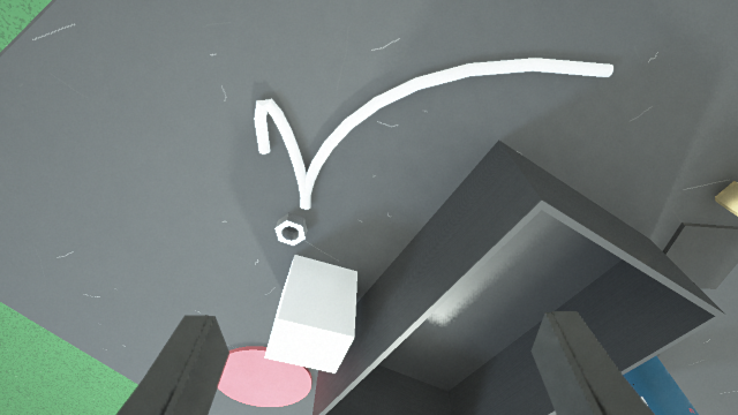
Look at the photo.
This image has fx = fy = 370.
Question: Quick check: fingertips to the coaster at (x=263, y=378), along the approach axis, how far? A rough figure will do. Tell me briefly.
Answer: Approximately 14 cm.

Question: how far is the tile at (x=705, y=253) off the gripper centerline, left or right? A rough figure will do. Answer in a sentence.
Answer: I'd say 25 cm to the right.

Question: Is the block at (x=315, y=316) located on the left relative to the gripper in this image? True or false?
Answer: True.

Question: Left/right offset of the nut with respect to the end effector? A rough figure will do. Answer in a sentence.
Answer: That's 6 cm to the left.

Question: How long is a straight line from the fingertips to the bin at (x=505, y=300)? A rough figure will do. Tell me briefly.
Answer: 24 cm.

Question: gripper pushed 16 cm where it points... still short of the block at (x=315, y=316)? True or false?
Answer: False.

